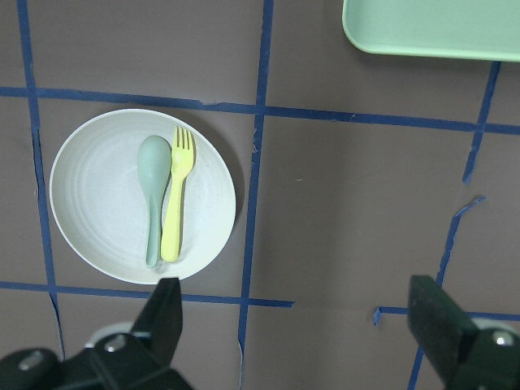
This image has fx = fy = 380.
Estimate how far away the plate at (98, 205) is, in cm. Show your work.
True span ≈ 20.0 cm
Opposite edges: (75, 130), (209, 263)
Apparent span = √((209 − 75)² + (263 − 130)²) = 189 px
Distance from the camera = focal length × true span ÷ apparent span = 380 × 20.0 ÷ 189 = 40.2 cm
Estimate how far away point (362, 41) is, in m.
0.38
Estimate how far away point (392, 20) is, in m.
0.37
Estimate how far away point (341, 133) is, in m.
0.41
